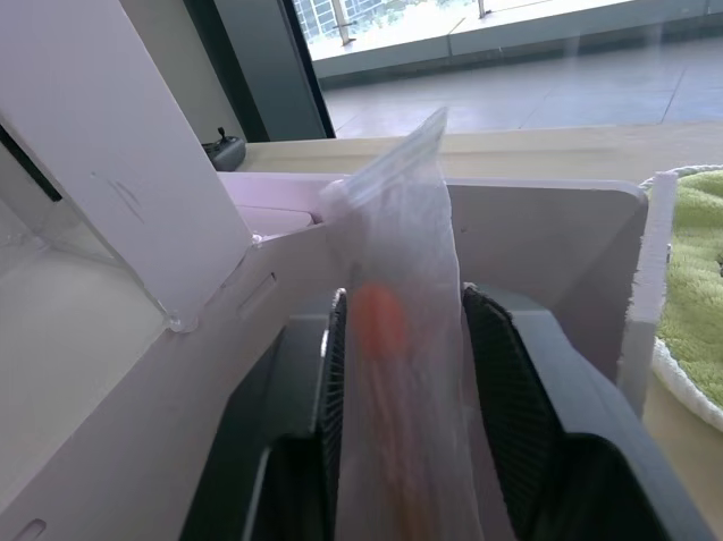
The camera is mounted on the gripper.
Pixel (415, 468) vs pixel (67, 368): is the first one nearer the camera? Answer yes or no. Yes.
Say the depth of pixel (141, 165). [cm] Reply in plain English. The camera is 11.2 cm from pixel (141, 165).
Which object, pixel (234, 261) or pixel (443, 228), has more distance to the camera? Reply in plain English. Farther: pixel (234, 261)
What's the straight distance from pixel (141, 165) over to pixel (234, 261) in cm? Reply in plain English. Around 3.9 cm.
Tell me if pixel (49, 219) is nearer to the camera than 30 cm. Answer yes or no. Yes.
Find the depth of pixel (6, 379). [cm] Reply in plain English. 14.5 cm from the camera.
